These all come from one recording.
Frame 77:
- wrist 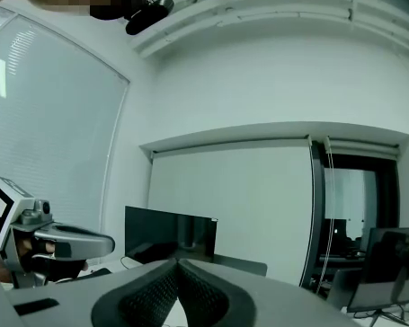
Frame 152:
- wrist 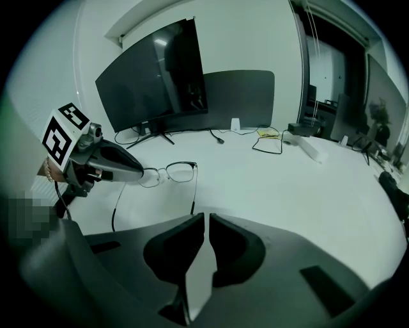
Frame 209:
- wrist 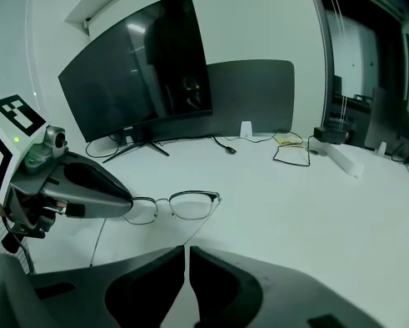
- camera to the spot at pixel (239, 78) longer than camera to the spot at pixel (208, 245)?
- yes
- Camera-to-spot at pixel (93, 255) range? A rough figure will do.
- about 0.11 m
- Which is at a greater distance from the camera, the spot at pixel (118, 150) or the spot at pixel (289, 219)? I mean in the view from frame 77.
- the spot at pixel (118, 150)
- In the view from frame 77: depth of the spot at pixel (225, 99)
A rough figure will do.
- about 1.08 m
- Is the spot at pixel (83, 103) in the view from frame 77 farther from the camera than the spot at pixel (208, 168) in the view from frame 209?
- yes
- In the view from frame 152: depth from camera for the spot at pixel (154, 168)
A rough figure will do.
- about 0.27 m
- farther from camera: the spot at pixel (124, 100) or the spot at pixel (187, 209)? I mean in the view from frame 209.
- the spot at pixel (124, 100)
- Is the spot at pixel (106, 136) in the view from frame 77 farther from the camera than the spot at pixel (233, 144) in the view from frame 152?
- yes
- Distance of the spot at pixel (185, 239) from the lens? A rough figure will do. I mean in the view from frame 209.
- about 0.14 m
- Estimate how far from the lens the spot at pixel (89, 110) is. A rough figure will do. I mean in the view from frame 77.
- about 0.87 m
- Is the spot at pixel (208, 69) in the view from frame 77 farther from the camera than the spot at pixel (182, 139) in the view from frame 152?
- yes
